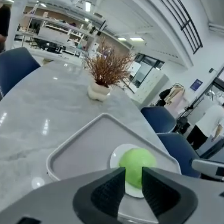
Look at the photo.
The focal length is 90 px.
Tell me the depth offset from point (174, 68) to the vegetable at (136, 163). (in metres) -3.16 metres
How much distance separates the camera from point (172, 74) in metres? 3.39 metres
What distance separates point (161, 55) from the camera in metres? 4.01 metres
